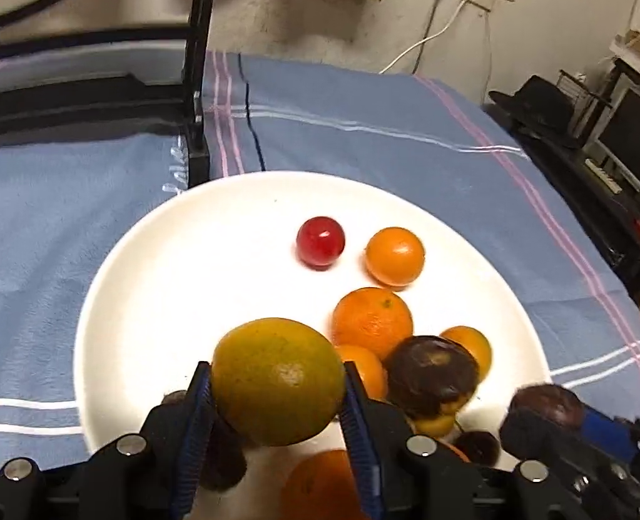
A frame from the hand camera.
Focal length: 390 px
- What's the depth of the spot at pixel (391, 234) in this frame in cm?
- approx. 23.1 centimeters
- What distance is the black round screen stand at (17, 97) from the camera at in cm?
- approx. 21.9 centimeters
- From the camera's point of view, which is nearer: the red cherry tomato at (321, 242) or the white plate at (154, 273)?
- the white plate
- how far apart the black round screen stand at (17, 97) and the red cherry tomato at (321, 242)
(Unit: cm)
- approx. 27.1 centimeters
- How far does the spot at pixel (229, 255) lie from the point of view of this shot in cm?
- approx. 22.3 centimeters
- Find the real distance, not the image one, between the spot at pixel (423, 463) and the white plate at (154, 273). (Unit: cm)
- approx. 16.5 centimeters
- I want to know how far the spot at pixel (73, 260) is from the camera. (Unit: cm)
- approx. 19.9 centimeters
